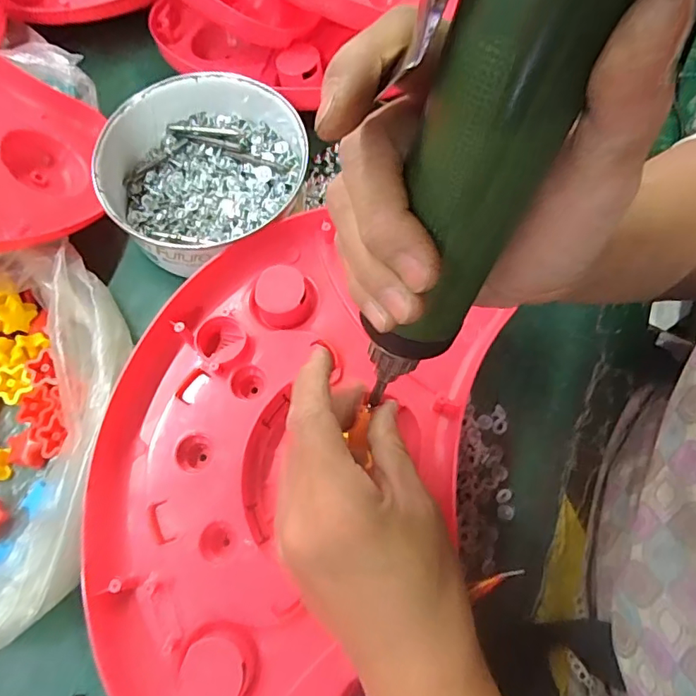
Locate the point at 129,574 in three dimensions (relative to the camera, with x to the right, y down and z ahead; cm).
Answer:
(-11.7, 12.1, 26.3)

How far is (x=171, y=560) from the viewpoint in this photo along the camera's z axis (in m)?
0.265

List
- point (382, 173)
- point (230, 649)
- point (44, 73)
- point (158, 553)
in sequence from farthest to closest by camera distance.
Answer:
point (44, 73) > point (158, 553) > point (230, 649) > point (382, 173)

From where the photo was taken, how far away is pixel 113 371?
0.305 metres

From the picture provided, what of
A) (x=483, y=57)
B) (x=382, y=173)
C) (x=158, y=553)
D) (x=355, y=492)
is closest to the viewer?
(x=483, y=57)

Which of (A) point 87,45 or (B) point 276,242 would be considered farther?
(A) point 87,45

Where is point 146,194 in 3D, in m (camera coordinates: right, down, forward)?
(-0.151, -0.115, 0.367)

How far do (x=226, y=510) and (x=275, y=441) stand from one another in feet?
0.176

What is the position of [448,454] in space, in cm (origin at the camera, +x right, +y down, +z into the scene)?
(5.5, 5.9, 28.2)

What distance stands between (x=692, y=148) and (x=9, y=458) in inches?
16.95

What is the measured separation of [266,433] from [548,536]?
0.181 m

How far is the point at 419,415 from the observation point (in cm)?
29.6

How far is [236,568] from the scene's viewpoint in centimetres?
26.2

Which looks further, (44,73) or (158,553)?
(44,73)

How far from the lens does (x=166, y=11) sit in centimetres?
39.4

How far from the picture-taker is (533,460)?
0.320 m

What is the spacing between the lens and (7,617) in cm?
24.3

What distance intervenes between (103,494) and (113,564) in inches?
1.49

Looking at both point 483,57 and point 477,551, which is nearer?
point 483,57

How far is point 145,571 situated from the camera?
0.871 feet

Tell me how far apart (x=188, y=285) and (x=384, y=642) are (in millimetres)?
224

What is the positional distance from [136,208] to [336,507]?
28.5cm

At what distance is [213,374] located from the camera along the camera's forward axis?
30.2 cm
